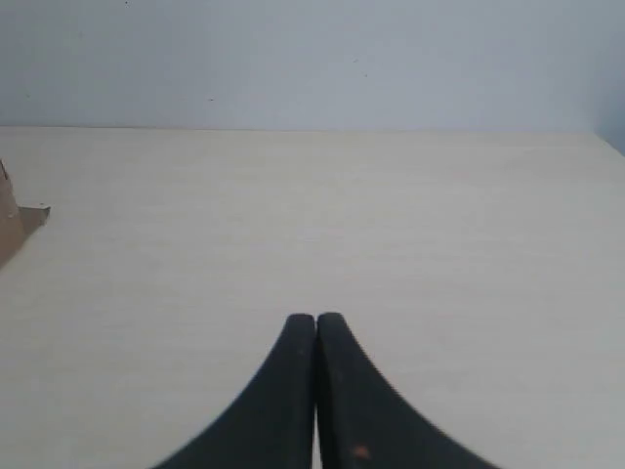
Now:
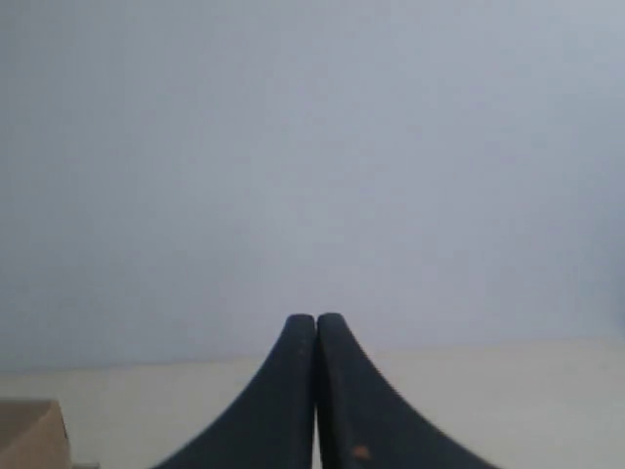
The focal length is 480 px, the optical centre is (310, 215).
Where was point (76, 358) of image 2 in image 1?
[16, 109]
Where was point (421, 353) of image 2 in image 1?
[387, 135]
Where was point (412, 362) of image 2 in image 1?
[377, 142]
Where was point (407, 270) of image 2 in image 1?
[388, 41]
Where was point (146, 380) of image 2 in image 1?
[97, 139]
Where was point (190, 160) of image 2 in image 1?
out of view
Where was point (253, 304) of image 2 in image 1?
[213, 66]
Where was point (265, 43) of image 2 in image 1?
out of view
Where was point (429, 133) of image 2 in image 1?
out of view
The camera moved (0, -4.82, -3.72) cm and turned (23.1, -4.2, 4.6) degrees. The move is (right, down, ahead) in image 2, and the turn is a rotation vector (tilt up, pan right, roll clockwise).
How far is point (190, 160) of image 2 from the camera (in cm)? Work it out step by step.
Same point in image 1: out of view, so can't triangulate
Depth ≈ 62.0 cm
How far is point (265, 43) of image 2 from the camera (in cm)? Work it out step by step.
Same point in image 1: out of view, so can't triangulate
Depth ≈ 58.0 cm
